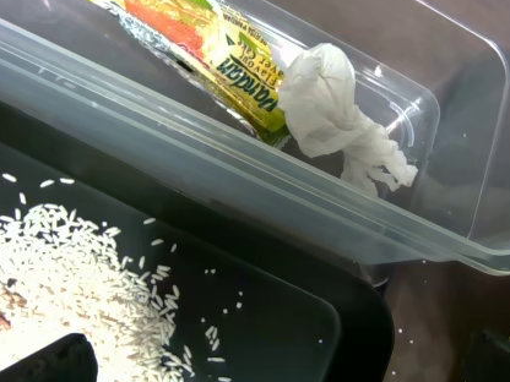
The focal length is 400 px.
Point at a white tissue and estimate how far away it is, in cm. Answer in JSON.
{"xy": [341, 114], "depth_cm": 19.4}
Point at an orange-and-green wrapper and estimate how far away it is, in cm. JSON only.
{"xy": [212, 47], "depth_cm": 22.5}
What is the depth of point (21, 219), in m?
0.196
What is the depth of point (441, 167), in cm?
22.7
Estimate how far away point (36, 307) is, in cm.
18.8
